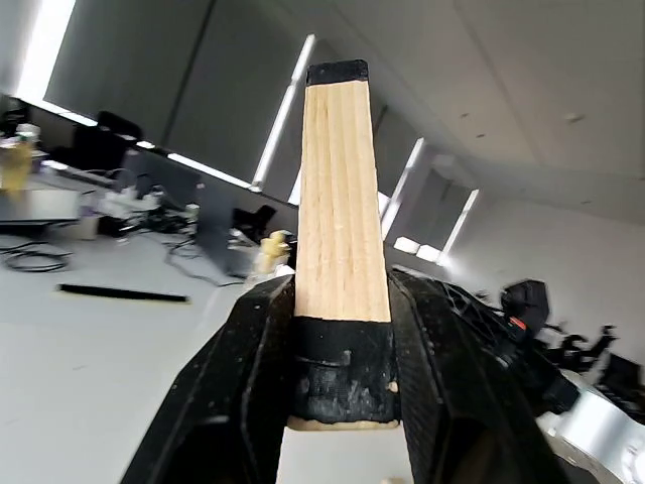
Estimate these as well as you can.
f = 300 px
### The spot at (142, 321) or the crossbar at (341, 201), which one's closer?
That's the crossbar at (341, 201).

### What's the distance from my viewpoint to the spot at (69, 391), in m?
The depth is 0.334 m.

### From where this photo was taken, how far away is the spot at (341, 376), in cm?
Roughly 8.4 cm from the viewpoint.

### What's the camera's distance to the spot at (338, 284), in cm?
That's 9.6 cm.

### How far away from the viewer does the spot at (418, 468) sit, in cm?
It's about 6.4 cm away.

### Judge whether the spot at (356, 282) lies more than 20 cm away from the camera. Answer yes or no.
No.

